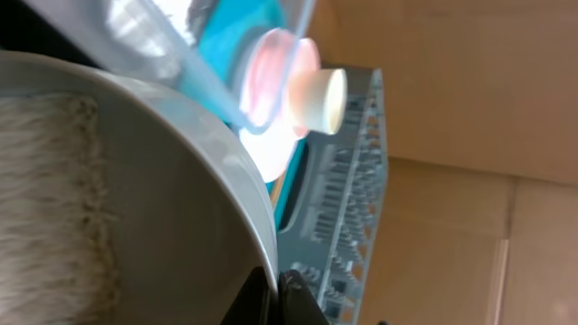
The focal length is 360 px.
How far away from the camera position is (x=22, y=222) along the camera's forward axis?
4.60 inches

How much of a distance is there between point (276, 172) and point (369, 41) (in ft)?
1.339

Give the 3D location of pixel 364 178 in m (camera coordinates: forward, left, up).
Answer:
(0.911, -0.189, -0.039)

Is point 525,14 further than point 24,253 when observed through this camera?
Yes

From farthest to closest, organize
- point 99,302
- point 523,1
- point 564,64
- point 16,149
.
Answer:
point 564,64, point 523,1, point 99,302, point 16,149

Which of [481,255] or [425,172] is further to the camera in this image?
[425,172]

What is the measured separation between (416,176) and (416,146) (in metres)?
0.157

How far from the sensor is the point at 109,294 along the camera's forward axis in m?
0.138

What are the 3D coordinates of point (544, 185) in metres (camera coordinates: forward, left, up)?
(1.102, -0.767, -0.070)

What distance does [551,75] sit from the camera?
0.678 metres

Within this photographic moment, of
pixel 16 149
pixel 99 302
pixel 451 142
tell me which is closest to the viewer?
pixel 16 149

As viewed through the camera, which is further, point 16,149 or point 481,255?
point 481,255

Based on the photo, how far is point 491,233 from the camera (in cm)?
110.2

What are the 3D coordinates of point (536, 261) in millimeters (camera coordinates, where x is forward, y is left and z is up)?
(1050, -707, -282)

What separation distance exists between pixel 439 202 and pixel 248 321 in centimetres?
121.2

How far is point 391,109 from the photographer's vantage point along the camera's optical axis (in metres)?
0.939

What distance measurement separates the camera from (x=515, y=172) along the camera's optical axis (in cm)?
107.0

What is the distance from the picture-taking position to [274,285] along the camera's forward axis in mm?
80

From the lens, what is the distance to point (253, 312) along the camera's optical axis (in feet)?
0.224

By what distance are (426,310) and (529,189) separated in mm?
481

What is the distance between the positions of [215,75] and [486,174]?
108.1cm

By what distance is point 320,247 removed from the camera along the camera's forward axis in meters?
0.515

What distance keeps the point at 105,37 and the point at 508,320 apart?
1204 millimetres
